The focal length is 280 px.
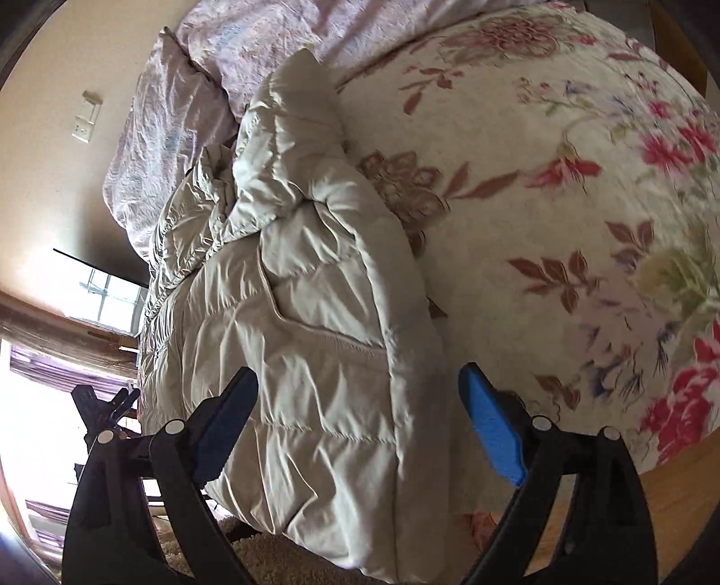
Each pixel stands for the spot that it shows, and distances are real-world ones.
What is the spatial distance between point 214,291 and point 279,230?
10.3cm

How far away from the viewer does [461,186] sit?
170 mm

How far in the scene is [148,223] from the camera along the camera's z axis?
579 millimetres

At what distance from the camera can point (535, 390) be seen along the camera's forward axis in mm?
112

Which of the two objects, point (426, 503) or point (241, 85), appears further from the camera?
point (241, 85)

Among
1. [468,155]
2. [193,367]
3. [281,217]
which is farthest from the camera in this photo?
[193,367]

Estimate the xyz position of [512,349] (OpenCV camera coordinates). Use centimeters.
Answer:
(8.0, 2.9, 12.6)

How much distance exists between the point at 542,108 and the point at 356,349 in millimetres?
223

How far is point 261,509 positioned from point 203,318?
197 millimetres

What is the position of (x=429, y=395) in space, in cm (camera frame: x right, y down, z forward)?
(3.3, 4.8, 12.0)

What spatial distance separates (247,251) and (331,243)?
10.8cm

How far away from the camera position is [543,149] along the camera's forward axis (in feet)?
0.451

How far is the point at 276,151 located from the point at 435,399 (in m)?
0.205

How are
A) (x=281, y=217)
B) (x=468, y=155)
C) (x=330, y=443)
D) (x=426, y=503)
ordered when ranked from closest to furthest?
(x=426, y=503) → (x=330, y=443) → (x=468, y=155) → (x=281, y=217)

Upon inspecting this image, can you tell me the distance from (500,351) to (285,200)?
176 millimetres

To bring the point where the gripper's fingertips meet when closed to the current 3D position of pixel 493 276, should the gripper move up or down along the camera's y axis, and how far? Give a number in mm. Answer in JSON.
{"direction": "up", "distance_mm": 45}

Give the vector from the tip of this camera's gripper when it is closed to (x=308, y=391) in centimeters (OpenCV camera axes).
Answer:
(-2.9, 1.8, 1.4)

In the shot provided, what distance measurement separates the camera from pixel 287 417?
148mm

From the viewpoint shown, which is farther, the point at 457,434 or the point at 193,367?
the point at 193,367

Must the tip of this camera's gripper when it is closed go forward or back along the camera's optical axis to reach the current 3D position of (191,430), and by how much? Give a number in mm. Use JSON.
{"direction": "back", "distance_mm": 60}

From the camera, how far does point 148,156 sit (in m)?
0.454

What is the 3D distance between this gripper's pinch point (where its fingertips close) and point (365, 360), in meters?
0.007

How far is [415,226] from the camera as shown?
184 mm

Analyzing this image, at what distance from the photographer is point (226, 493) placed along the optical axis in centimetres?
17.7

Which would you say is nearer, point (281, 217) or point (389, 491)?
point (389, 491)

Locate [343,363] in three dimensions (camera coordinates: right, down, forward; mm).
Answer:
(-8, 37, 140)

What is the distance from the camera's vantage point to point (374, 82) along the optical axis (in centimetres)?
27.8
